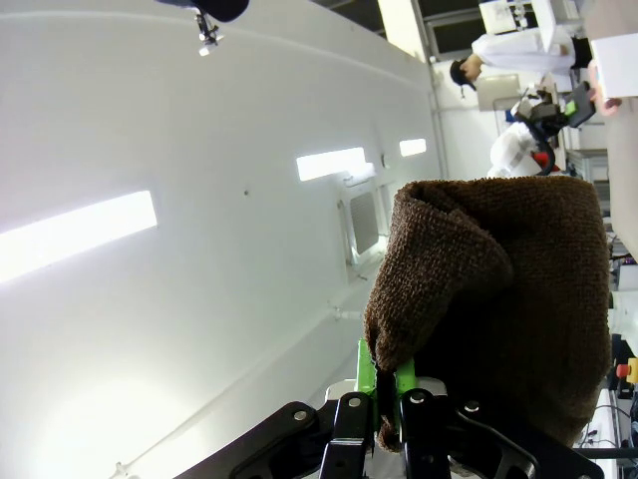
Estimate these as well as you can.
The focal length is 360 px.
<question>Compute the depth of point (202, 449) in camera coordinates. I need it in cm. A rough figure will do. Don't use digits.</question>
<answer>one hundred seventy-five centimetres</answer>
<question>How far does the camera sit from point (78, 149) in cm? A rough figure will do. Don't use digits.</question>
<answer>one hundred twenty-eight centimetres</answer>
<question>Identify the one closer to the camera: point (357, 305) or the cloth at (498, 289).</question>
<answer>the cloth at (498, 289)</answer>
